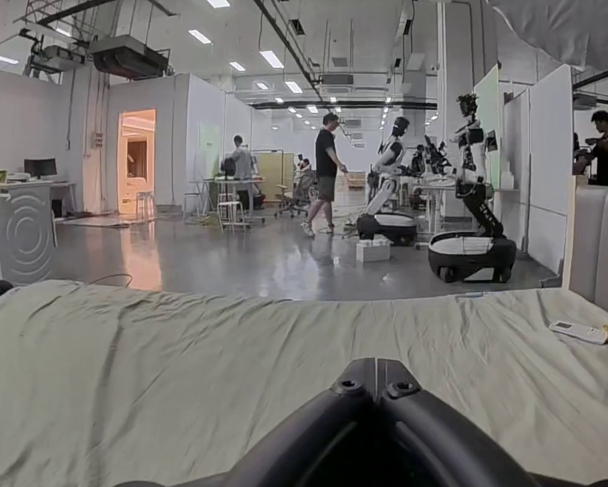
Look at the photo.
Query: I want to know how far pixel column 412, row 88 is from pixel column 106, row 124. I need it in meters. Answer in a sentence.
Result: Pixel column 412, row 88 and pixel column 106, row 124 are 6.95 metres apart.
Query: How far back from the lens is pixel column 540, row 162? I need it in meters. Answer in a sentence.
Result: Pixel column 540, row 162 appears at a camera distance of 2.62 metres.
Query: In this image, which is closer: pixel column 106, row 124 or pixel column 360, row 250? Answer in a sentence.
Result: Of pixel column 106, row 124 and pixel column 360, row 250, the lower depth value goes to pixel column 360, row 250.
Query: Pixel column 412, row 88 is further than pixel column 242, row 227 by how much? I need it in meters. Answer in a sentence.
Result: Behind pixel column 242, row 227, at a greater camera distance, sits pixel column 412, row 88, by 1.13 metres.
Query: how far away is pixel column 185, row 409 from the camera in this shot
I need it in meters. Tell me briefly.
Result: The depth of pixel column 185, row 409 is 0.55 metres.
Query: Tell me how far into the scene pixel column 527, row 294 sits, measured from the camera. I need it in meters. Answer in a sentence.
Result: From the look of it, pixel column 527, row 294 is 0.93 metres from the camera.
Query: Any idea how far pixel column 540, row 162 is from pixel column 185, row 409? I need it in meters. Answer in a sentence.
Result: The segment joining pixel column 540, row 162 and pixel column 185, row 409 has a length of 3.28 metres.
